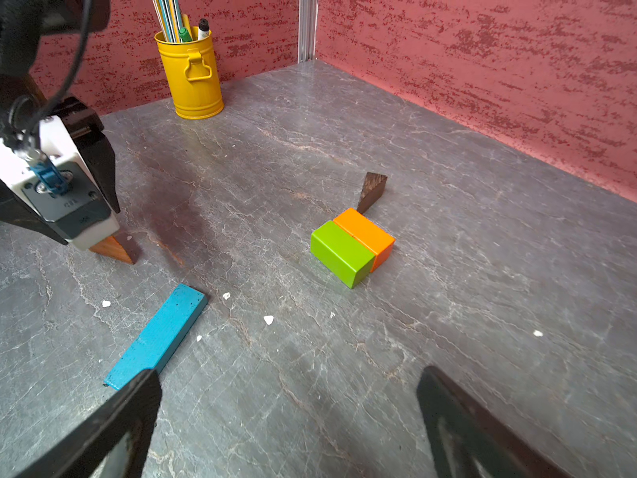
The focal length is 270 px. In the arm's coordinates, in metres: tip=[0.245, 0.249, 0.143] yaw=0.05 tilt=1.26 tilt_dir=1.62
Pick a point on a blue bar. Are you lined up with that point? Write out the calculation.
Blue bar: at (159, 335)
Spot straight below the gripper: (290, 456)
Gap right in the image ≈ -0.109 m
Gap up in the image ≈ 0.073 m
Image right, in the arm's axes = (cos(yaw), sin(yaw)) = (cos(0.05), sin(0.05)) = (0.999, 0.050)
Image up, in the arm's axes = (-sin(yaw), cos(yaw)) = (-0.050, 0.999)
Move = gap right × image right + gap up × image up = -0.109 × (0.999, 0.050) + 0.073 × (-0.050, 0.999) = (-0.113, 0.067) m
New position = tip + move = (0.245, 0.249) + (-0.113, 0.067) = (0.132, 0.316) m
Length of the move = √((-0.113)² + 0.067²) = 0.131 m
Lined up (within 0.02 m)? 0.131 ≥ 0.02, so no
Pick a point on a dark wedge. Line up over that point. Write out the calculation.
Dark wedge: at (373, 190)
Spot straight below the gripper: (290, 456)
Gap right in the image ≈ 0.102 m
Gap up in the image ≈ 0.234 m
Image right, in the arm's axes = (cos(yaw), sin(yaw)) = (cos(0.05), sin(0.05)) = (0.999, 0.050)
Image up, in the arm's axes = (-sin(yaw), cos(yaw)) = (-0.050, 0.999)
Move = gap right × image right + gap up × image up = 0.102 × (0.999, 0.050) + 0.234 × (-0.050, 0.999) = (0.090, 0.239) m
New position = tip + move = (0.245, 0.249) + (0.090, 0.239) = (0.335, 0.488) m
Length of the move = √(0.090² + 0.239²) = 0.255 m
Lined up before moving (within 0.02 m)? 0.255 ≥ 0.02, so no
